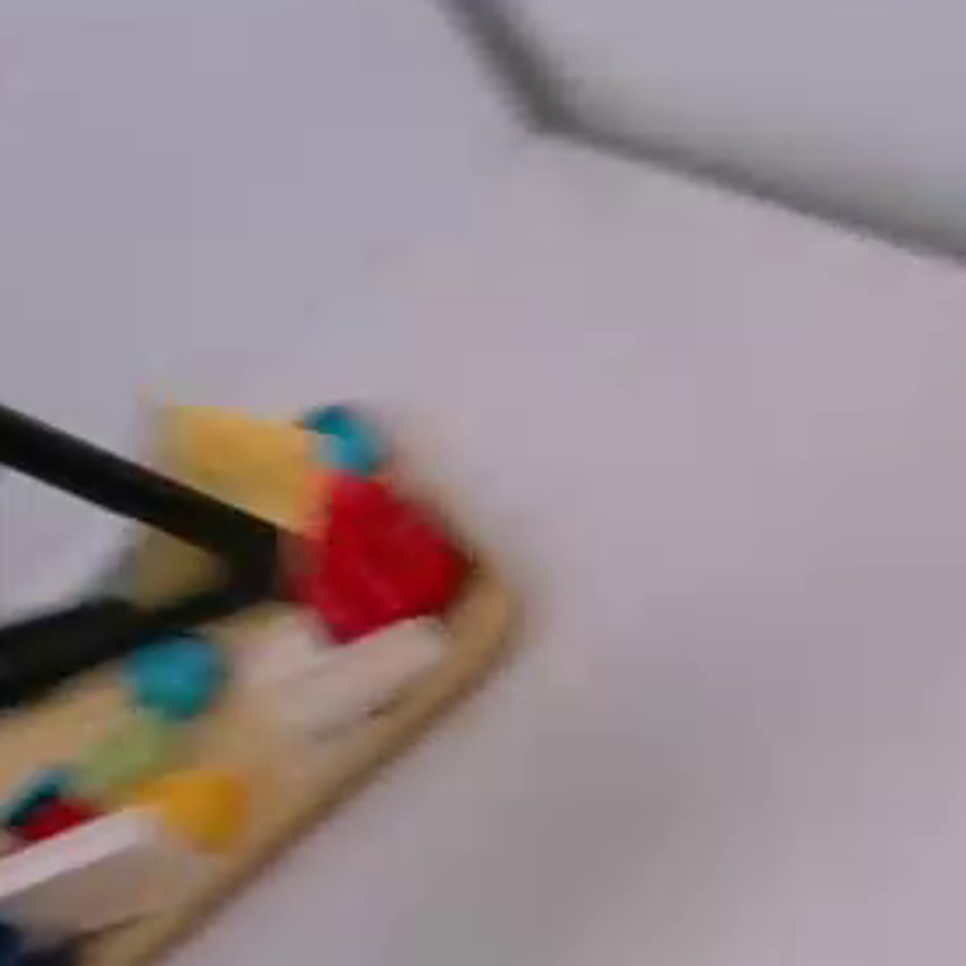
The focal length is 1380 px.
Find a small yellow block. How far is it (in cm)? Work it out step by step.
Location: (204, 799)
Edges: (160, 780), (244, 823)
Span in pixels = sqrt((244 - 160)^2 + (823 - 780)^2) = 94 px
Physical span ≈ 3.5 cm
Depth = focal length * physical span / span in pixels = 1380 * 3.5 / 94 = 51.4 cm
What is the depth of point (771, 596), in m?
0.429
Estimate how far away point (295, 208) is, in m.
0.782
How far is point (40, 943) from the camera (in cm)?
48.2
